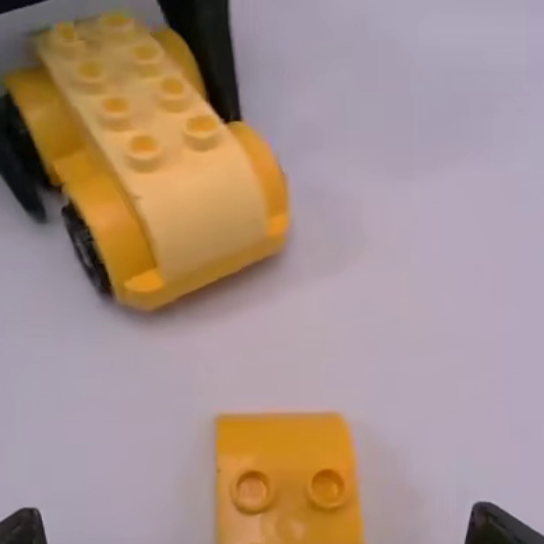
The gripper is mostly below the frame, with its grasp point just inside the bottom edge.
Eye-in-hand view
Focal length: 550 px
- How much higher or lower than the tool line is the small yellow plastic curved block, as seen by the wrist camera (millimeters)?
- 13 mm down
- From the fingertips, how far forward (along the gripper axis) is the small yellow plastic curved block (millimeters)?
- 11 mm
